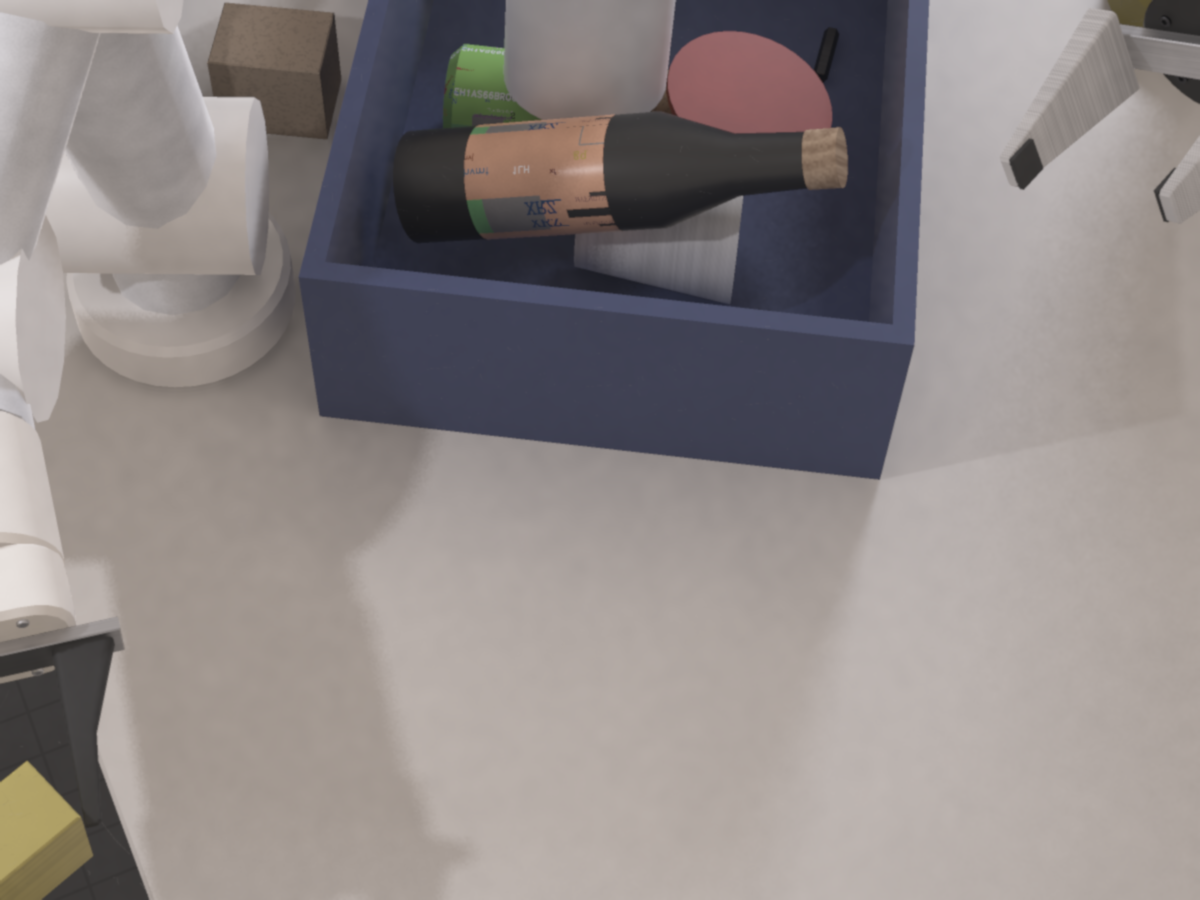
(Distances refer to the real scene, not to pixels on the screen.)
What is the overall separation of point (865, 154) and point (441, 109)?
0.824ft

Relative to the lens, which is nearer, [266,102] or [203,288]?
[203,288]

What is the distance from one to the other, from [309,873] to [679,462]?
0.292 metres

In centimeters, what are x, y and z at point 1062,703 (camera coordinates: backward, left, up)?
(-103.5, -22.9, -12.5)

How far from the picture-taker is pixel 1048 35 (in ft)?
4.227

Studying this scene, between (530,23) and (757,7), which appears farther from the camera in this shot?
(757,7)

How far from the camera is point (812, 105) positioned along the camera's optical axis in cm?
115.9

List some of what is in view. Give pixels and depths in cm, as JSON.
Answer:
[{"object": "box", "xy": [279, 65], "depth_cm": 118.0}]

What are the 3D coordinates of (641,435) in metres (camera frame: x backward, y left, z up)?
(-1.097, -0.022, 0.008)

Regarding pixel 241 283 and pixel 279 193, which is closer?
pixel 241 283

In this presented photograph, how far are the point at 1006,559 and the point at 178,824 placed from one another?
0.436 metres

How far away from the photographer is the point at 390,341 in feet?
3.455

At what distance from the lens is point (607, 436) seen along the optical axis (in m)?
1.101

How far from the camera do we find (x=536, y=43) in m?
1.083

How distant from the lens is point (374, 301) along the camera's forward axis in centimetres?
102.7

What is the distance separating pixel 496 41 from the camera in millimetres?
1269

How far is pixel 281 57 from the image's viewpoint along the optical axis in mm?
1184

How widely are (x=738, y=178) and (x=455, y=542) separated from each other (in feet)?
0.771
